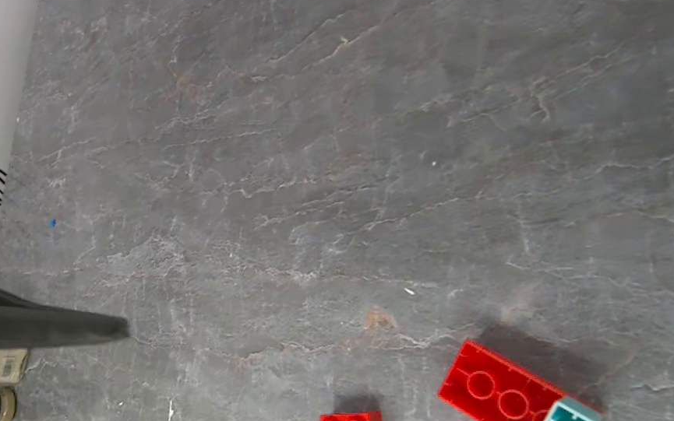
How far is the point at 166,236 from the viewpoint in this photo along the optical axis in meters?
0.42

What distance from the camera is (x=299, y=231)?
0.36m

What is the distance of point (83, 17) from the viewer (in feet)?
1.73

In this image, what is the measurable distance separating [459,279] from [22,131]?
504 millimetres

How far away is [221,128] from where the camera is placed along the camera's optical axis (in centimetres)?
41.4

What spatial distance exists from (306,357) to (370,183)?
0.372 feet

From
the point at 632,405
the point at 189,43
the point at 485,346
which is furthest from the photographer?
the point at 189,43

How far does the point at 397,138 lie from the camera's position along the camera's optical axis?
13.67 inches

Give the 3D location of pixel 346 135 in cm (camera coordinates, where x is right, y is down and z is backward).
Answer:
(0.2, -4.5, -36.3)

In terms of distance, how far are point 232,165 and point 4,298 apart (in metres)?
0.28

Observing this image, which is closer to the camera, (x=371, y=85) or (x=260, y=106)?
(x=371, y=85)

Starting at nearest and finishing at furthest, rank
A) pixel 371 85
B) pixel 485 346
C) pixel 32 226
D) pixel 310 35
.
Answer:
1. pixel 485 346
2. pixel 371 85
3. pixel 310 35
4. pixel 32 226

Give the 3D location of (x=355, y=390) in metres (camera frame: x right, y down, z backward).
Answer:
(0.010, 0.105, -0.325)

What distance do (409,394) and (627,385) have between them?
102 millimetres

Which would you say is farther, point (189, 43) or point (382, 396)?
point (189, 43)

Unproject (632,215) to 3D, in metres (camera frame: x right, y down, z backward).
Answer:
(0.135, 0.005, -0.287)

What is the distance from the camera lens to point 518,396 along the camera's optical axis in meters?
0.27

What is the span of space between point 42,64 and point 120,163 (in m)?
0.19

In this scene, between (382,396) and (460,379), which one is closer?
(460,379)

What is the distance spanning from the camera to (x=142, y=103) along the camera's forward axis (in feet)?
1.51

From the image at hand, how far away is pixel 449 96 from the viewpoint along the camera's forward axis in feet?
1.11

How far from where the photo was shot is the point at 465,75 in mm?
337

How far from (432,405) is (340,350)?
0.206 feet
